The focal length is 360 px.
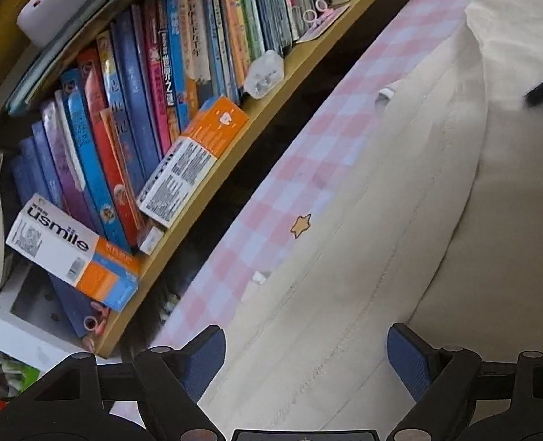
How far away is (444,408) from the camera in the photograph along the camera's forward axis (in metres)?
0.064

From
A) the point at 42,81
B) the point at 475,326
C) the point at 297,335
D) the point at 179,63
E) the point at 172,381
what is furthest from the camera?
the point at 179,63

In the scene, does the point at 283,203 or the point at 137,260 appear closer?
the point at 283,203

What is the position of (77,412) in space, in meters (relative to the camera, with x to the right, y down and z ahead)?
(-0.043, 0.040, 0.063)

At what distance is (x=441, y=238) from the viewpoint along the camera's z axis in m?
0.155

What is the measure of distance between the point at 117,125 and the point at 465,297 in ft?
1.247

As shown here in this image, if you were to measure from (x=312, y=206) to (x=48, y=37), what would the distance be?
30.8 centimetres

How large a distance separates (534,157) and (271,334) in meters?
0.167

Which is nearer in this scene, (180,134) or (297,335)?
(297,335)

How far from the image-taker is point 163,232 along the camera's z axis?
1.227 ft

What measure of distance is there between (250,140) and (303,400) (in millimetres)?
276

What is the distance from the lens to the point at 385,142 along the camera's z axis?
0.691ft

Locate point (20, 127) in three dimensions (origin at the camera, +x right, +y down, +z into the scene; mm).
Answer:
(-294, -112, 341)

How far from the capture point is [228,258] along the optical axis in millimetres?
327

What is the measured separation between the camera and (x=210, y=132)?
367mm

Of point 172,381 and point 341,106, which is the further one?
point 341,106

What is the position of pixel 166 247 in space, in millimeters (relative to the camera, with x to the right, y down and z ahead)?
(-108, 26, 365)

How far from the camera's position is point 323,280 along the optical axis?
191mm

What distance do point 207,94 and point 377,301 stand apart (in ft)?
1.121

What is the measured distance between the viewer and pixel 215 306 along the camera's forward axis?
0.298 metres

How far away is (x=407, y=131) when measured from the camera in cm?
20.2

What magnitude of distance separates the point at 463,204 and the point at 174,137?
0.332 meters

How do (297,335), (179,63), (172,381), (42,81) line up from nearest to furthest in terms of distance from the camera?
(172,381) → (297,335) → (42,81) → (179,63)
